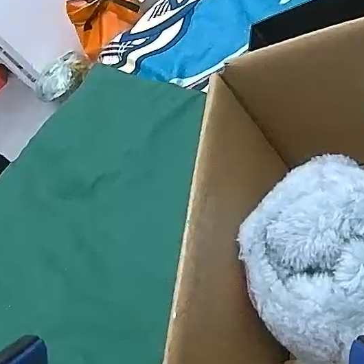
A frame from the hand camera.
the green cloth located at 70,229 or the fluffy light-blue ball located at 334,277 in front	fluffy light-blue ball
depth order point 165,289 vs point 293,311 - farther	point 165,289
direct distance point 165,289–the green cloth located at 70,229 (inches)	5.0
